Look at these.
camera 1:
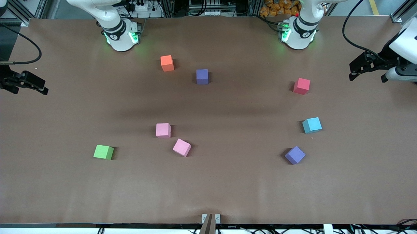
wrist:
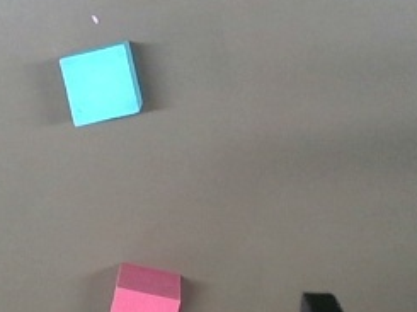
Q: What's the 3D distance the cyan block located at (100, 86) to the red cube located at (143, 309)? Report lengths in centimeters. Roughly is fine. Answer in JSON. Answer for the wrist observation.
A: {"estimate_cm": 21}
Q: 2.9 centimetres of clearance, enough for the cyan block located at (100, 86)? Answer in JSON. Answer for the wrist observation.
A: {"estimate": false}
